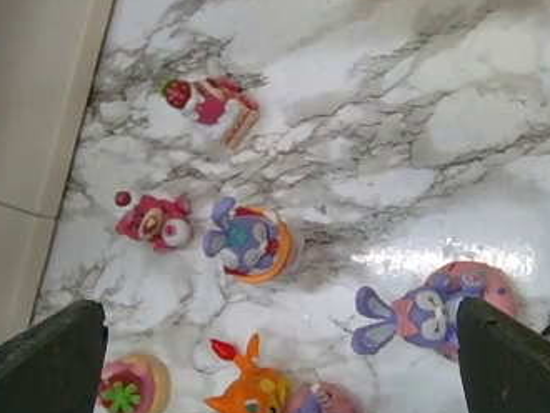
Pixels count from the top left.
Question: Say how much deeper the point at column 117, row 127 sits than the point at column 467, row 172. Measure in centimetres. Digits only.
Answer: 18.3

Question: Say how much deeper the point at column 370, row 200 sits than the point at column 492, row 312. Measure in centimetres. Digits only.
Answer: 32.9

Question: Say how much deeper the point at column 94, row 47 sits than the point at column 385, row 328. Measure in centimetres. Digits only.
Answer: 25.0

